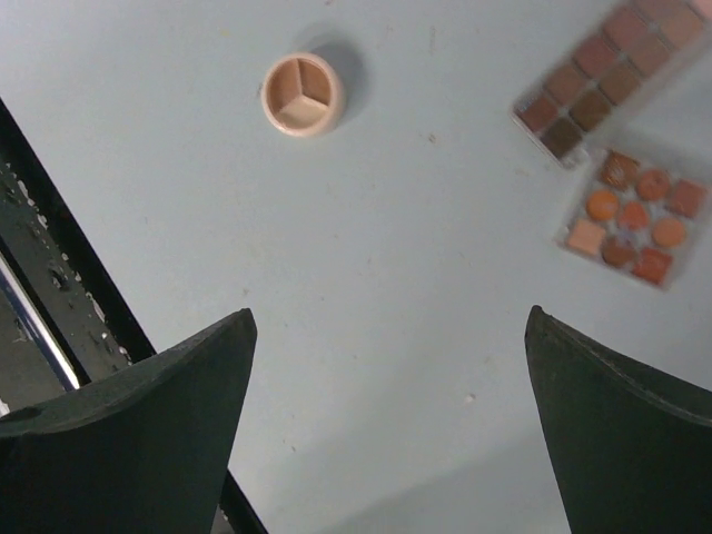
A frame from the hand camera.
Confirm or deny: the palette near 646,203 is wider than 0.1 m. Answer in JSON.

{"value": false}

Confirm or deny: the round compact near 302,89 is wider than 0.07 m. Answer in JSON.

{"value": false}

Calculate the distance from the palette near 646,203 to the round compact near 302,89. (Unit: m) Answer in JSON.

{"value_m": 0.216}

